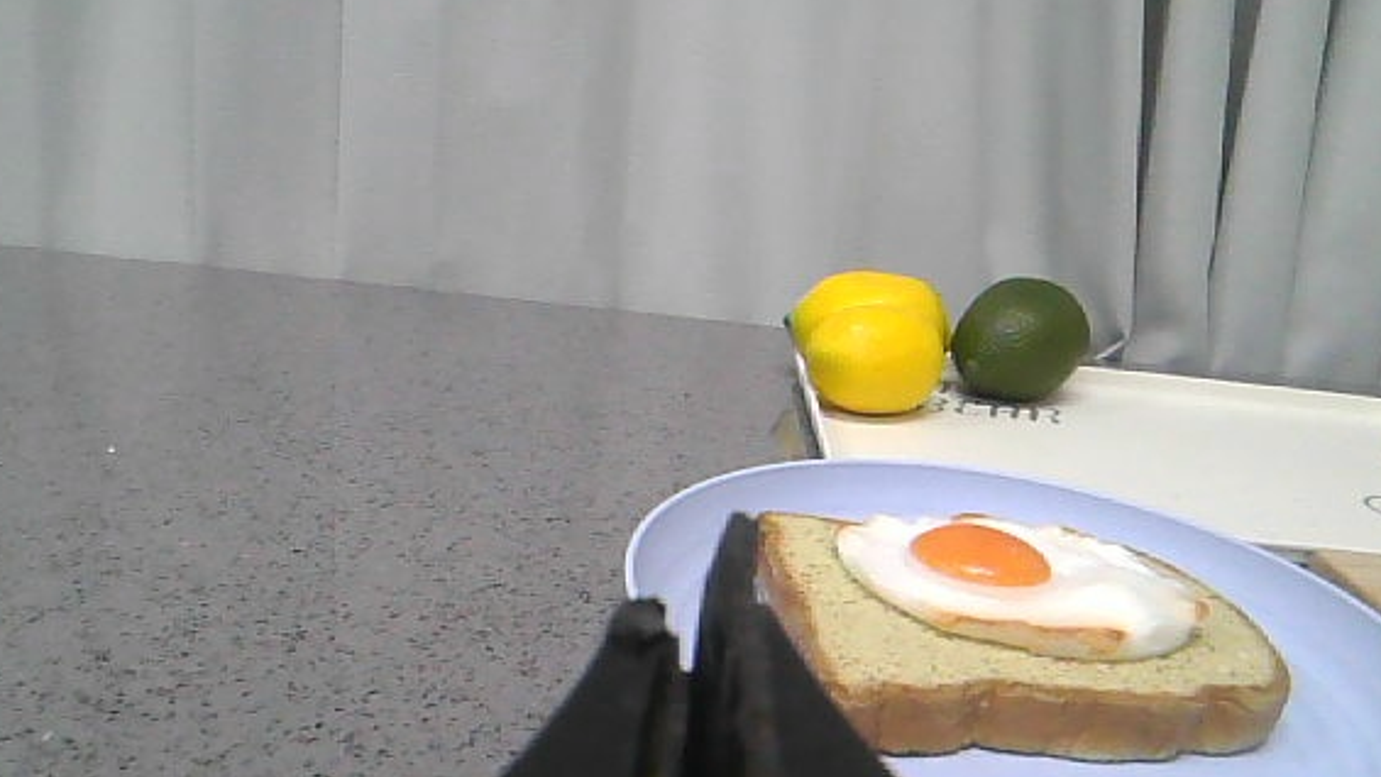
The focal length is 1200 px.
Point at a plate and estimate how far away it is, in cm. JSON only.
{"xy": [1360, 768], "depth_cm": 31.4}
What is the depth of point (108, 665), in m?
0.315
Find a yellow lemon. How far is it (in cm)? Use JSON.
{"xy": [856, 287], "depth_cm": 64.5}
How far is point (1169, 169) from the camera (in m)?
0.764
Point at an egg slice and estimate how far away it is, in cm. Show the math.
Location: (1044, 590)
Endpoints: (837, 543), (1200, 622)
Span in pixels = √((1200 - 837)² + (622 - 543)²) = 371 px
True span ≈ 10.4 cm
Depth = focal length · true span / span in pixels = 1200 · 10.4 / 371 = 33.6 cm
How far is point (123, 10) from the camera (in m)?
0.721
